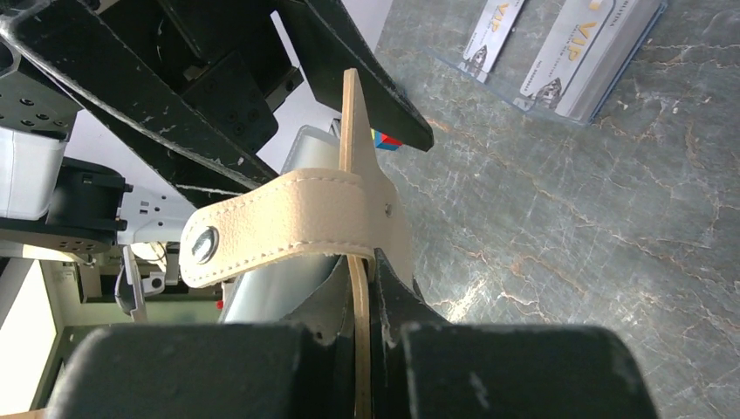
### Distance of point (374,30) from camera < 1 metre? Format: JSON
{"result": true}

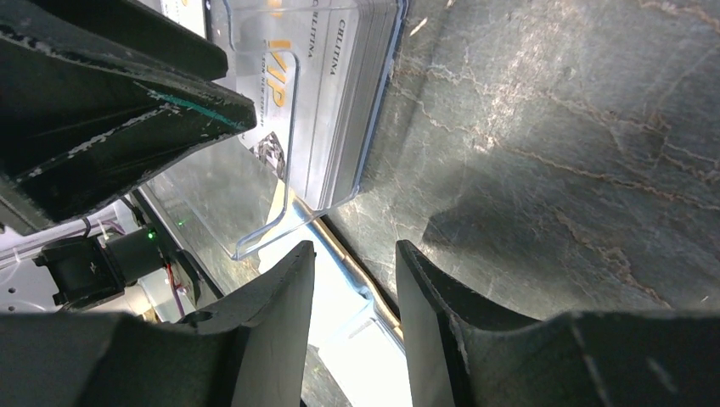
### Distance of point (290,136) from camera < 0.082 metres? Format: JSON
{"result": false}

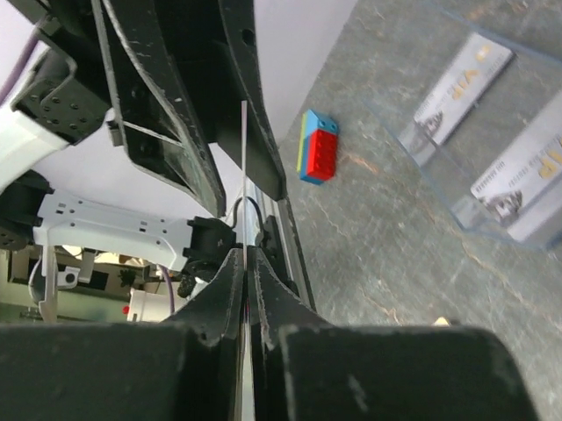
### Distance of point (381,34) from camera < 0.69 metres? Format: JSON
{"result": true}

